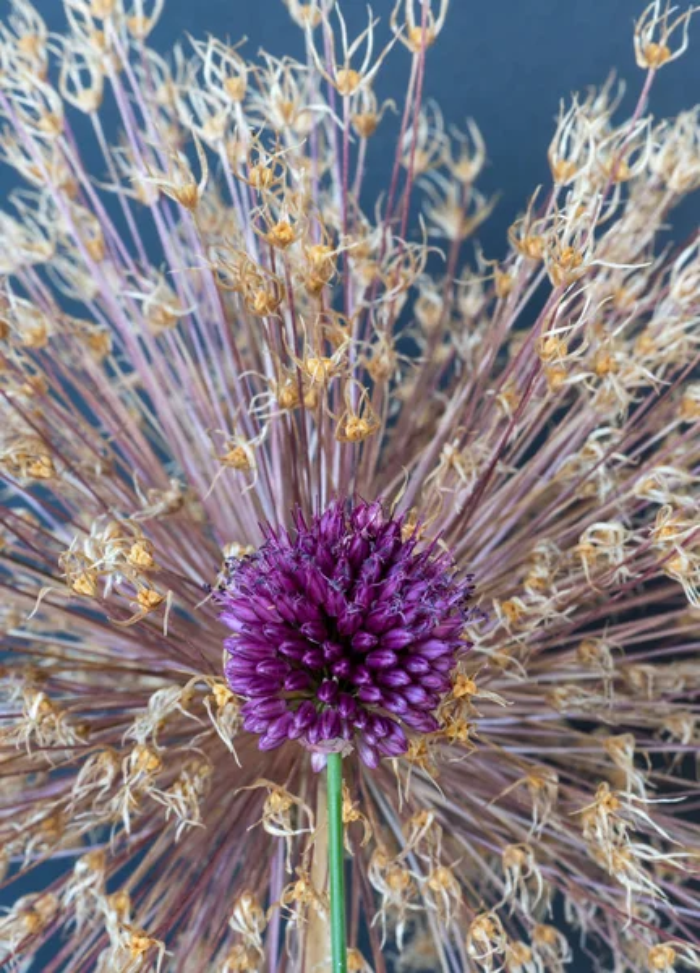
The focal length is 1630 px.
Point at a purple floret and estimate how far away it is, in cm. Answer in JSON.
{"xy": [344, 631], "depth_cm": 19.1}
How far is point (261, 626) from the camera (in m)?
0.193
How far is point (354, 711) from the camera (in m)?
0.190
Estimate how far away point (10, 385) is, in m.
0.238
